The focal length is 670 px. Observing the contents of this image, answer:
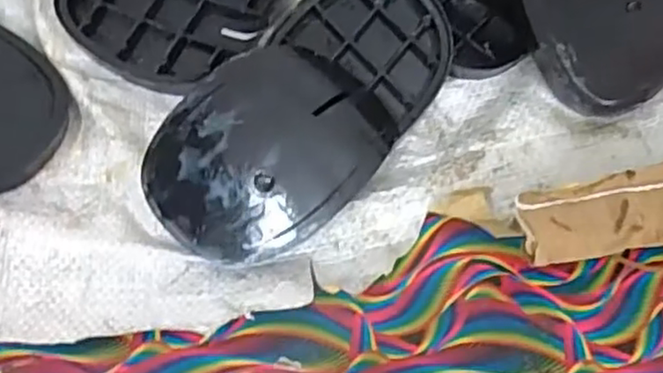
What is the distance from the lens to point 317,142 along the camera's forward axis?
1.047 ft

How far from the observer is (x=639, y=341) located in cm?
32.2

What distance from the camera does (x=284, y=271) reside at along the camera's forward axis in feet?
1.07

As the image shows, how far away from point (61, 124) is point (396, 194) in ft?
0.60

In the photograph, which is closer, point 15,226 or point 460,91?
point 15,226

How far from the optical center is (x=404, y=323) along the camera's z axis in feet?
1.07

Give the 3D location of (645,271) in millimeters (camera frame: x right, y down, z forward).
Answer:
(156, 42, 334)

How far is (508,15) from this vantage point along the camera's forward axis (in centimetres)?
37.8

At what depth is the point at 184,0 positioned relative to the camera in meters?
0.38

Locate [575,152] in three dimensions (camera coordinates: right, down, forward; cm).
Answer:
(13.1, -1.9, 35.6)

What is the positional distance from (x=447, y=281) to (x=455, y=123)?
0.292ft

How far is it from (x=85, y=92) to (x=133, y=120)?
30 millimetres

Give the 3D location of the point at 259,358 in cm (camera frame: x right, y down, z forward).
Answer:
(-3.3, 7.8, 32.1)

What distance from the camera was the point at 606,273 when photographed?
0.33m

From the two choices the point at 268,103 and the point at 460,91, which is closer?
the point at 268,103

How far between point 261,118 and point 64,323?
0.424ft

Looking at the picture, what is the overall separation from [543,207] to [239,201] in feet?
0.46

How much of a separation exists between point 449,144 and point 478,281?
0.247 ft

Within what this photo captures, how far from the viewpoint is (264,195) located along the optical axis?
0.32m

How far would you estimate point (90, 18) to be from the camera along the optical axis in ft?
1.22

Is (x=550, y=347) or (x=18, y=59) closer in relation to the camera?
(x=550, y=347)
